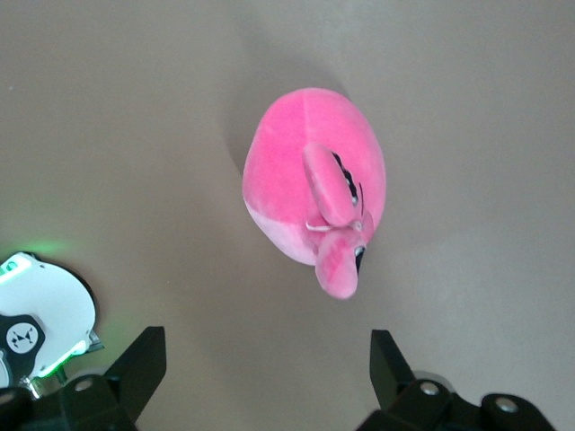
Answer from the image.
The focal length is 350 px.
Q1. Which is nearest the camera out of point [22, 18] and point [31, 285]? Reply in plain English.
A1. That would be point [22, 18].

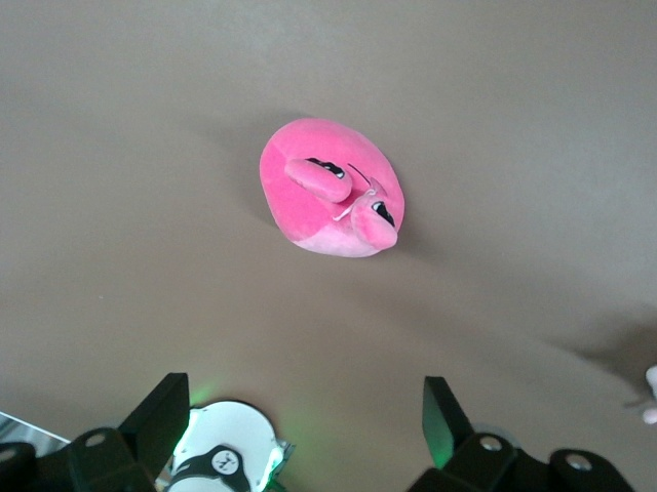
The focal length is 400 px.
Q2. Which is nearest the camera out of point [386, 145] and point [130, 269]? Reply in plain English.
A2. That would be point [386, 145].

